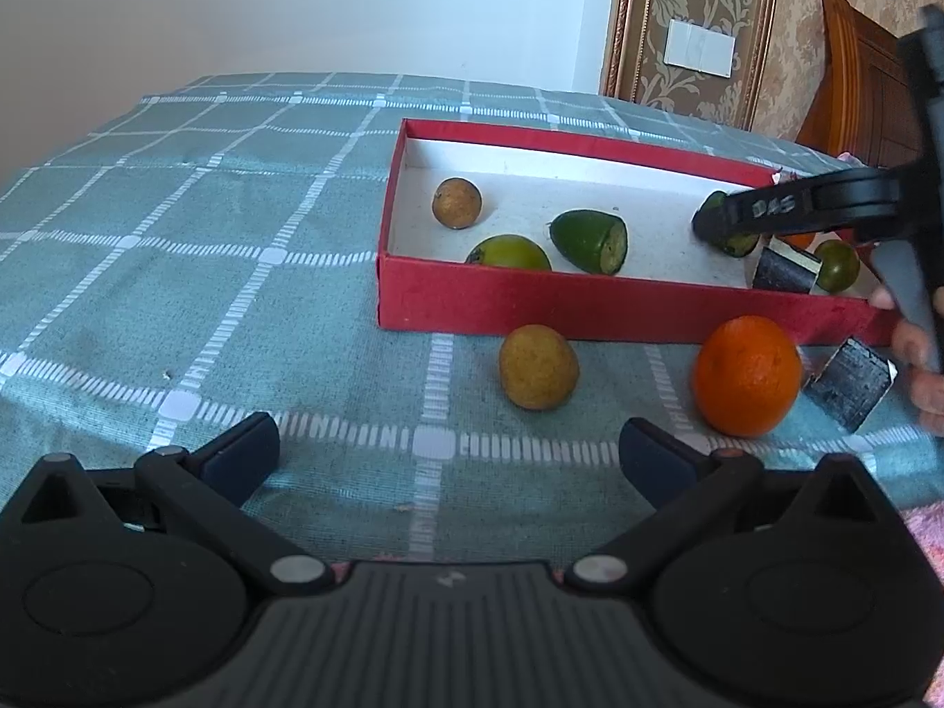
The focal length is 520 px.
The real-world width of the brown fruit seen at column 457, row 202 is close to 26 mm.
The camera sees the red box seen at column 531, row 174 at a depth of 346 mm.
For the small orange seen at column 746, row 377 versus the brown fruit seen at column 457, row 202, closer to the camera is the small orange.
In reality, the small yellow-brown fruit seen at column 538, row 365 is 26 mm wide.
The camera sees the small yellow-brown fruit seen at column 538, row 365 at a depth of 162 mm.
